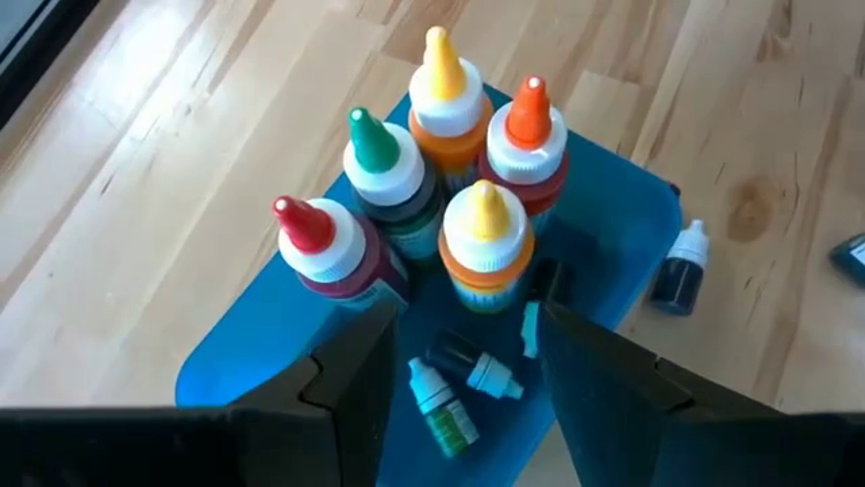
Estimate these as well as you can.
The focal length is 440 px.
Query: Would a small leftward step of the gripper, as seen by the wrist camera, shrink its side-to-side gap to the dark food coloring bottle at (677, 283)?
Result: No.
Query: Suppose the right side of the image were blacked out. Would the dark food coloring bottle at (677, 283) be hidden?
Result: Yes.
